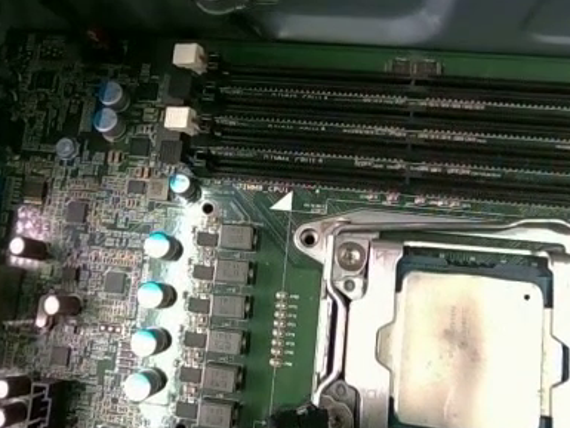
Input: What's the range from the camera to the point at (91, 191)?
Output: around 18.7 cm
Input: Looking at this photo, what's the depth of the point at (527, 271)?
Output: around 16.8 cm
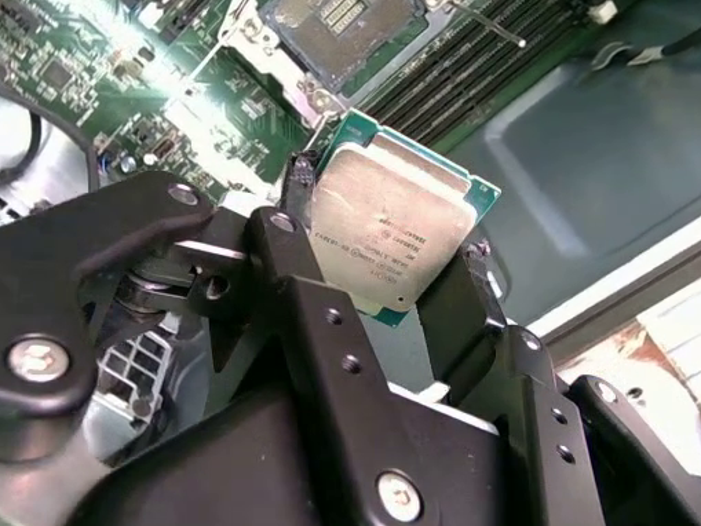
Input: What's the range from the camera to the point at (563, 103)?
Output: around 25.6 cm
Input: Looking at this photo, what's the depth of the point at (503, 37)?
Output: around 25.9 cm
